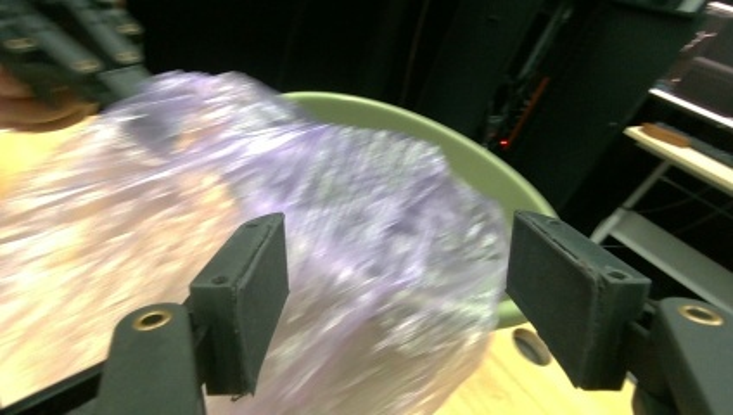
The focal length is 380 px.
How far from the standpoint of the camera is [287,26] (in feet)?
4.54

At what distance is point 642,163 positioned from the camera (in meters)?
1.61

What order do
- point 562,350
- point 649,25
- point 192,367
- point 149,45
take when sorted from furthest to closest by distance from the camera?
point 649,25 → point 149,45 → point 562,350 → point 192,367

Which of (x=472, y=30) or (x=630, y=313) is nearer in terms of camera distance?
(x=630, y=313)

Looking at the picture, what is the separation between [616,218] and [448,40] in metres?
1.09

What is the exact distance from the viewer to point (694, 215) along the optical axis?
1620 mm

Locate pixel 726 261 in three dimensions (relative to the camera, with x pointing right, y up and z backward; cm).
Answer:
(152.3, -22.9, -157.8)

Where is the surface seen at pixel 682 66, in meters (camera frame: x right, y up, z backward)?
(1.238, 0.553, -1.462)

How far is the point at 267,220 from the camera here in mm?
93

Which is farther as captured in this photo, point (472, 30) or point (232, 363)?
point (472, 30)

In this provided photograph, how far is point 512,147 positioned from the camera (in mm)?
2048

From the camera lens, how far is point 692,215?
1.62 metres

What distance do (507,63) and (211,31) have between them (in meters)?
1.10

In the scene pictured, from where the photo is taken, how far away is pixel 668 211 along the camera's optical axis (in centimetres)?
168.1

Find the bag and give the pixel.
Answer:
[363,225]

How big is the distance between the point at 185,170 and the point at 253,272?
0.348 feet

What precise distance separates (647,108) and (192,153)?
1.89 m

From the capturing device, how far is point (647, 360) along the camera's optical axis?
0.205 ft
